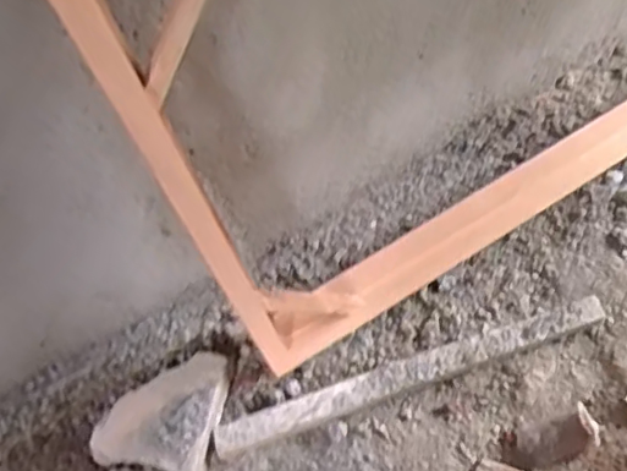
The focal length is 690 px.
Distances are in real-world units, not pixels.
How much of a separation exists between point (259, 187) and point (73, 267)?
1.179 ft

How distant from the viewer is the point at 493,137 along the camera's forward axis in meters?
1.599

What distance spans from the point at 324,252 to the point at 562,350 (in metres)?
0.554

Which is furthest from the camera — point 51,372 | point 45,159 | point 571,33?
point 571,33

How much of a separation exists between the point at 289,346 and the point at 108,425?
357mm

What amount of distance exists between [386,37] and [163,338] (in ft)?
2.424

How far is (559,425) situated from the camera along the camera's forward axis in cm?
125.8

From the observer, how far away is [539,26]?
4.858 ft

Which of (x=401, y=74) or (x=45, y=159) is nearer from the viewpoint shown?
(x=45, y=159)

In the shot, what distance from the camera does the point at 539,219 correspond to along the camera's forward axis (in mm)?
1504

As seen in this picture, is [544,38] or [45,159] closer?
[45,159]

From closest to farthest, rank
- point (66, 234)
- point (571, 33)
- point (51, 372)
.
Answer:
point (66, 234) < point (51, 372) < point (571, 33)

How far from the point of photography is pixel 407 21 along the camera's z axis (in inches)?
50.41

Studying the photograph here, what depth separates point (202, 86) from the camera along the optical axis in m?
1.158

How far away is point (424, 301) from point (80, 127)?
73.5 cm

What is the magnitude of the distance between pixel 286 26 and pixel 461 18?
1.295 feet

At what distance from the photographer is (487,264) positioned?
1476 mm

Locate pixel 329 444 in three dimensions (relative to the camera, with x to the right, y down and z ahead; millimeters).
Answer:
(32, 400, 1314)

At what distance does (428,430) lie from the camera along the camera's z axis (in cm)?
132.4

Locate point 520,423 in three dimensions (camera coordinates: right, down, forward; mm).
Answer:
(408, 373, 1307)

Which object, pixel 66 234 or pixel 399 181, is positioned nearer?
pixel 66 234

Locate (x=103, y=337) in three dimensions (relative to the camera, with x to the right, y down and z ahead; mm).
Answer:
(-400, 200, 1417)

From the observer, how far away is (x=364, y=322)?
1409 mm
